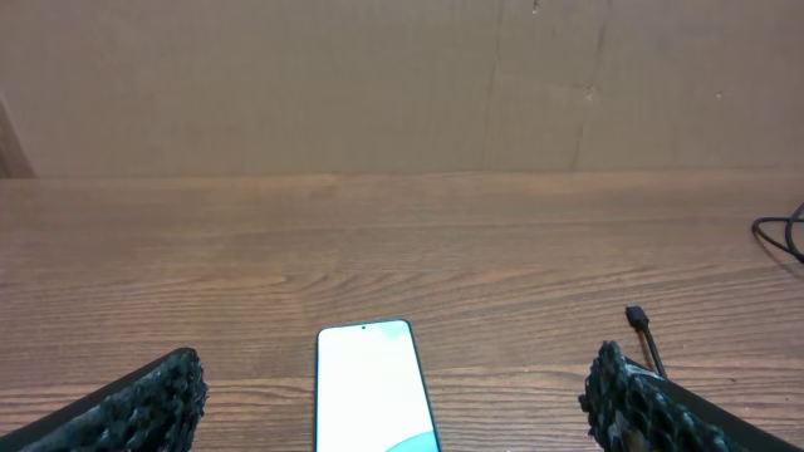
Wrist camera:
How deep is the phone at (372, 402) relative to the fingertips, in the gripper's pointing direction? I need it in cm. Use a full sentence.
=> Depth-wise, along the approach, the phone at (372, 402) lies in front of the fingers by 11.9 centimeters.
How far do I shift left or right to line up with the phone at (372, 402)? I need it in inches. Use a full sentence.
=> To line the gripper up with the phone at (372, 402), it needs to move 0.8 inches to the left.
